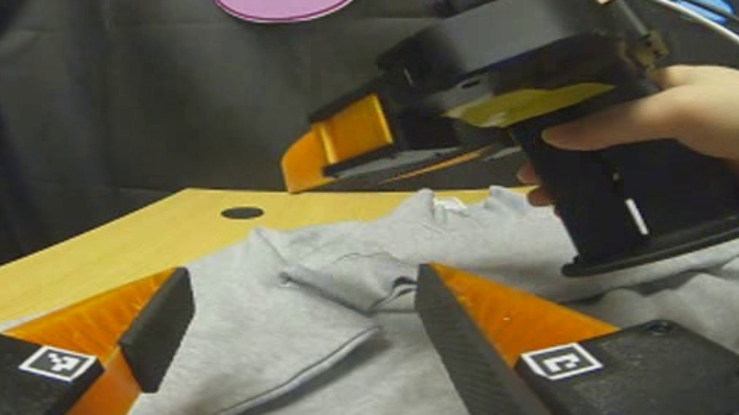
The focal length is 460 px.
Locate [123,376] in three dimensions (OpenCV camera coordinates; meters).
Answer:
(-0.056, 0.051, 0.092)

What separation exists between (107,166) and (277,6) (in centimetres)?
41.0

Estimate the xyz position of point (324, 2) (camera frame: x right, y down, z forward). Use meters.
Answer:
(-0.062, -0.340, 0.588)

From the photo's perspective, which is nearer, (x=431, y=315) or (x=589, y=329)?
(x=589, y=329)

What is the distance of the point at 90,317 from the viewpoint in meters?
0.101

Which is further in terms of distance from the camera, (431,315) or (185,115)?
(185,115)

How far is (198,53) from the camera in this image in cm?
60.3

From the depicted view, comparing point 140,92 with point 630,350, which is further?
point 140,92

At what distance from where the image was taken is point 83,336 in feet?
0.300

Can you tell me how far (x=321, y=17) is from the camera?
0.597 metres

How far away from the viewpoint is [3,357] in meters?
0.066

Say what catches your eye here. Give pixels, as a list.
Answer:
- grey garment (381, 404)
- yellow wooden table (87, 261)

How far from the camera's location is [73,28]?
55.8cm

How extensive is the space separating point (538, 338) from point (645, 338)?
2.7cm

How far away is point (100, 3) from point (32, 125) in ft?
0.874

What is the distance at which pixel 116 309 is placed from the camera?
0.358 feet

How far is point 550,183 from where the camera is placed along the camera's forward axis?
17.7 centimetres

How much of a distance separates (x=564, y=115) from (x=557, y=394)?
0.397 feet
